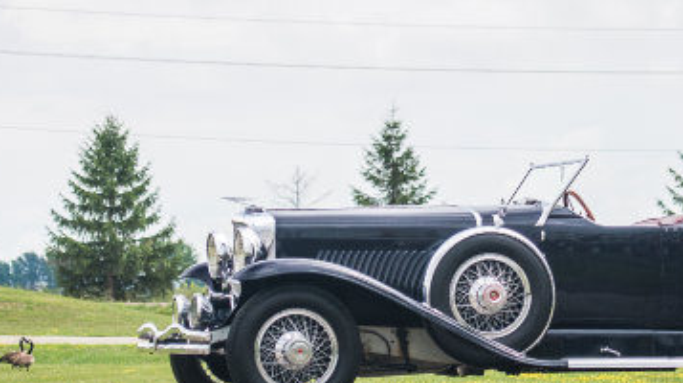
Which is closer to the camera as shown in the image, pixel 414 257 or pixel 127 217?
pixel 414 257

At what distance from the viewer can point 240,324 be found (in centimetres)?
1114

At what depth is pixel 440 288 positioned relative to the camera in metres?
11.7

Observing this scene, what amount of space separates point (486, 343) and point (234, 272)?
192 cm

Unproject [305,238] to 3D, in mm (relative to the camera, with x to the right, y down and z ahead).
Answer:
(-275, 352, 11837)

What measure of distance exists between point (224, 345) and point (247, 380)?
1.16 ft

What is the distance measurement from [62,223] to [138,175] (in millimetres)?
4031

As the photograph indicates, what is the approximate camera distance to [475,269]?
38.7ft

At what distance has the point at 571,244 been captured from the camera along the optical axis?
1228 cm

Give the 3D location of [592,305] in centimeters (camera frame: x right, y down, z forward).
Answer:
(194, 88, 1230)

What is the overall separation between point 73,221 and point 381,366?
58.8 metres

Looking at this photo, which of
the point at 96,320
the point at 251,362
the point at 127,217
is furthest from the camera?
the point at 127,217

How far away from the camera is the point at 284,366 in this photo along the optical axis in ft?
37.0

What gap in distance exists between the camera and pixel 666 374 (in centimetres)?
2087

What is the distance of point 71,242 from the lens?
69.2m

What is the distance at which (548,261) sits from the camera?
12.2 meters

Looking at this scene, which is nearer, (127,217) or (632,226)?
(632,226)

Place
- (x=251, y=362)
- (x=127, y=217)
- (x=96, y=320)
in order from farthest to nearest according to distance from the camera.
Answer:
1. (x=127, y=217)
2. (x=96, y=320)
3. (x=251, y=362)

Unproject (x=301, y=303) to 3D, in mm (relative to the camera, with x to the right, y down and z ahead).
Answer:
(-289, 799, 11266)

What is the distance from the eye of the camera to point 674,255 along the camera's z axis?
41.3ft

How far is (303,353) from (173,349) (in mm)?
942

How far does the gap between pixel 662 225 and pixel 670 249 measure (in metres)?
0.24

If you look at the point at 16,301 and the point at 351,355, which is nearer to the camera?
the point at 351,355
